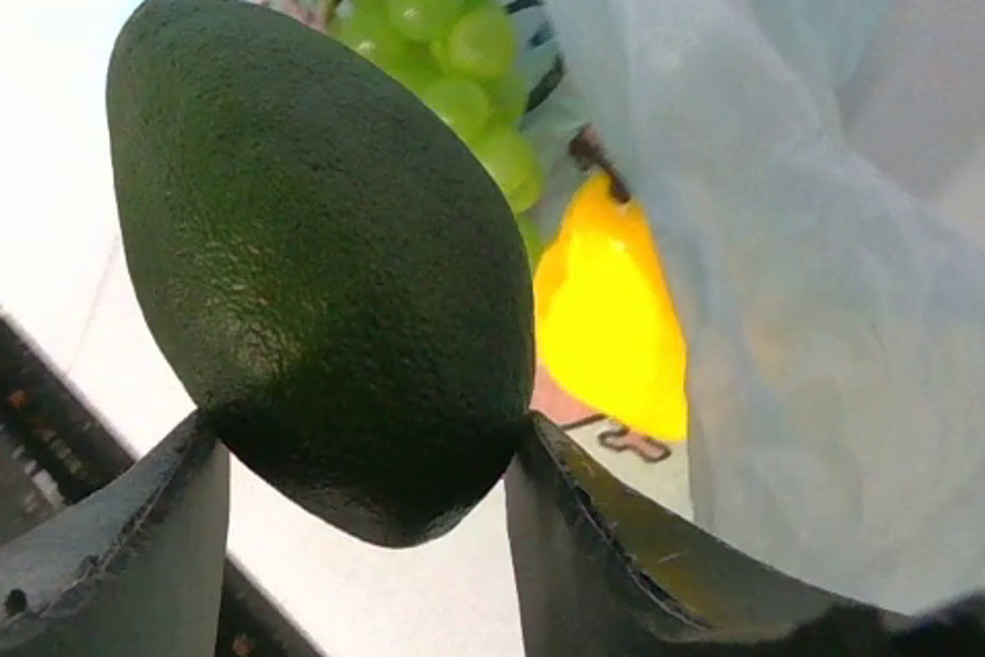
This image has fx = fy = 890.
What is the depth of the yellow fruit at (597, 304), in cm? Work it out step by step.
Physical size: about 6.3 cm
Edges: (568, 207), (636, 430)
Size in the image = sqrt((636 - 568)^2 + (430 - 207)^2) = 233 px
Distance = focal length * physical size / size in the image = 890 * 6.3 / 233 = 24.1 cm
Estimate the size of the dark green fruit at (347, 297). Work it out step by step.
Physical size: about 8.6 cm
Edges: (111, 61), (508, 458)
Size in the image = sqrt((508 - 111)^2 + (458 - 61)^2) = 561 px
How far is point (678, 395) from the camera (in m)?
0.224
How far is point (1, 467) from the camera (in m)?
0.354
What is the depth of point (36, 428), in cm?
35.8
